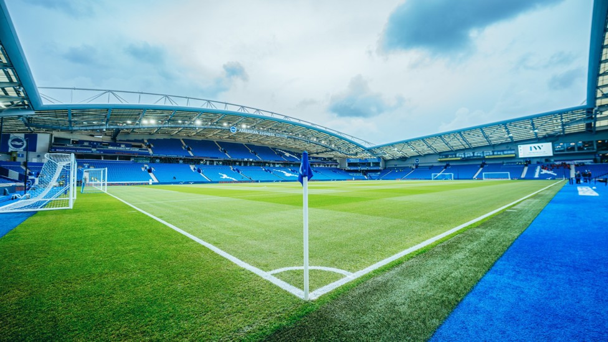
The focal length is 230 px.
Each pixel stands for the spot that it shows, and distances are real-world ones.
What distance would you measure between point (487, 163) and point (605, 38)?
51191mm

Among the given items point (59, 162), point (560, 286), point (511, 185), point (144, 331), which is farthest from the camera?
point (511, 185)

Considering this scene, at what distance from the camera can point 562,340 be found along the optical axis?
5.95 ft

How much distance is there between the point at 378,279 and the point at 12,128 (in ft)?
159

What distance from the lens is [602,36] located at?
1538 centimetres

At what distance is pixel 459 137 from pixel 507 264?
6050 centimetres

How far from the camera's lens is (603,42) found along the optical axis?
53.1ft

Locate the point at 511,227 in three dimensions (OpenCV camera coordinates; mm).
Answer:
(5179, 1417, 5680)

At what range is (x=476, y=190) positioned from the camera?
17672 mm

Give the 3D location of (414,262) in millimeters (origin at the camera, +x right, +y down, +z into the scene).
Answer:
(1687, 1397, 3467)

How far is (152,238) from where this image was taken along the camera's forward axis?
5.13m

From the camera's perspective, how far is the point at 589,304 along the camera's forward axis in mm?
2312

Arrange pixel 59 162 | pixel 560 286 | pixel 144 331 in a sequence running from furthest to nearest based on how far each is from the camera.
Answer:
1. pixel 59 162
2. pixel 560 286
3. pixel 144 331

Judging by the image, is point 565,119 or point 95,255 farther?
point 565,119

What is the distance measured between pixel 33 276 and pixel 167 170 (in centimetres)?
5010

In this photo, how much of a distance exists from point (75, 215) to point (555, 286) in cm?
1258

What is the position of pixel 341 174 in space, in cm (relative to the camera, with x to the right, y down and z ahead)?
(1213, 122, 7431)

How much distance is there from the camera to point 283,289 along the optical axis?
2.73 metres

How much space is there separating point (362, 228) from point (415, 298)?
3396 millimetres

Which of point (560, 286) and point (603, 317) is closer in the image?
point (603, 317)

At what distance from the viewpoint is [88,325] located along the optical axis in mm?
2064

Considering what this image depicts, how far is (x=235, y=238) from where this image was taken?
502 centimetres

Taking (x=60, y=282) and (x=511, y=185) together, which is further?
(x=511, y=185)
